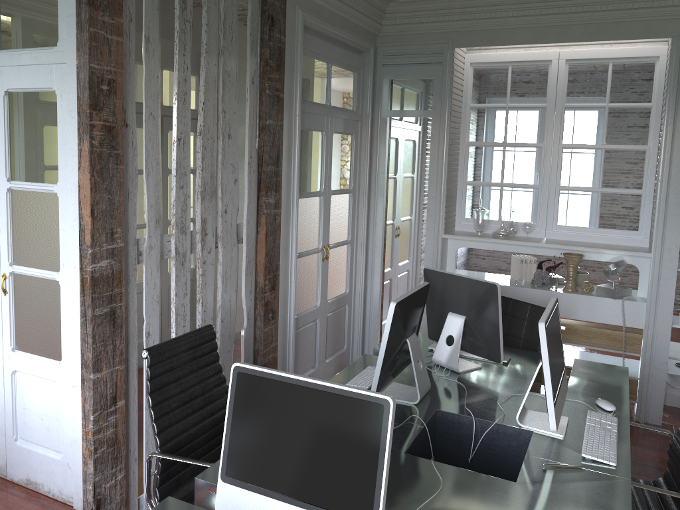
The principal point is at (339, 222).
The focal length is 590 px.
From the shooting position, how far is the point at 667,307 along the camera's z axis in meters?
4.05

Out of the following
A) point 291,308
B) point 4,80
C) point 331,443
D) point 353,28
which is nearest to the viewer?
point 331,443

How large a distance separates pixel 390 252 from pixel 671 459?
11.1 feet

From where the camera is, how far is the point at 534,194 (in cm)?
471

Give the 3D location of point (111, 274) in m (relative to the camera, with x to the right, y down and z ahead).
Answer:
(-0.96, 0.22, 2.46)

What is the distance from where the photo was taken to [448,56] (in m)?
4.55

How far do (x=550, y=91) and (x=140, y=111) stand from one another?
320 cm

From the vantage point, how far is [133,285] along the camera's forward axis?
8.66 ft

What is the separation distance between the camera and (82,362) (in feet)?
7.99

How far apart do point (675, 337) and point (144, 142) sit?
597 centimetres

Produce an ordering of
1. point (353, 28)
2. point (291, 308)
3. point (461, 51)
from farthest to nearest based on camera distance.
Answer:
point (461, 51), point (353, 28), point (291, 308)

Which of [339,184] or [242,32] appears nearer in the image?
[339,184]

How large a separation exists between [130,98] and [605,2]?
3.22 m

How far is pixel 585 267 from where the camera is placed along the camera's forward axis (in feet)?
25.5

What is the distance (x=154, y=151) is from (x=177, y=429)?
4.01ft

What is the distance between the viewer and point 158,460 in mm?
2267

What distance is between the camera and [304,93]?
3.93m

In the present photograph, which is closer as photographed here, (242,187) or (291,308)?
(291,308)

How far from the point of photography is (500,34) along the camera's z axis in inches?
172

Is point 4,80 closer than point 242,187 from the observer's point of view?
Yes

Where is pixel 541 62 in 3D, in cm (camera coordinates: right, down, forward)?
(158, -125, 460)

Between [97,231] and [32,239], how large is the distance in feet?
2.58

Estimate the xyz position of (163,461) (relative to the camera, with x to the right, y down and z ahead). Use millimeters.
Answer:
(-683, 926, 2270)
